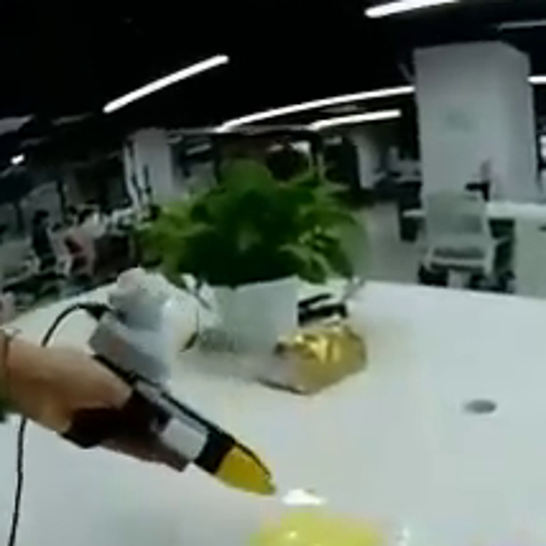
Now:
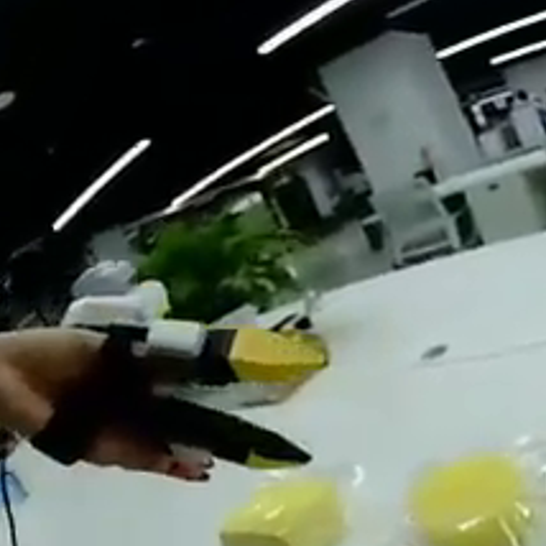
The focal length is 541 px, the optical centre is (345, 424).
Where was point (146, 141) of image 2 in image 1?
[223, 57]
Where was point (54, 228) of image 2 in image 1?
[104, 109]
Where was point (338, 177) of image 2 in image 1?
[391, 156]
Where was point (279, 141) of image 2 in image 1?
[347, 102]
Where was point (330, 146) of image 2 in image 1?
[395, 124]
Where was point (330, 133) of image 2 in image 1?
[400, 113]
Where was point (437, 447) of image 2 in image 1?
[478, 523]
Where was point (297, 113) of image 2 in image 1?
[376, 82]
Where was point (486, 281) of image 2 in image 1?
[540, 343]
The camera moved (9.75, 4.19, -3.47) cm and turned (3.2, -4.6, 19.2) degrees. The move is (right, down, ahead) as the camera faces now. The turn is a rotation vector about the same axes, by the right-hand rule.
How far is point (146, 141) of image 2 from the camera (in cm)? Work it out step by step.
Match in image 1: (223, 57)
Lens distortion: too large to triangulate
Estimated depth ≈ 474.4 cm
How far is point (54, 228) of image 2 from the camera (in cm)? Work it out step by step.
Match in image 1: (104, 109)
Lens distortion: too large to triangulate
Estimated depth ≈ 492.5 cm
